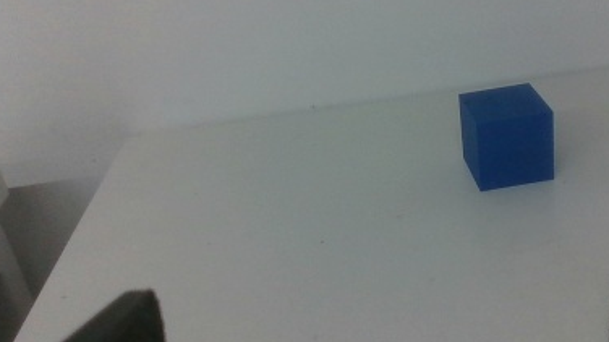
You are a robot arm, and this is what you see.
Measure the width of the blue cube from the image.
6.1 cm.

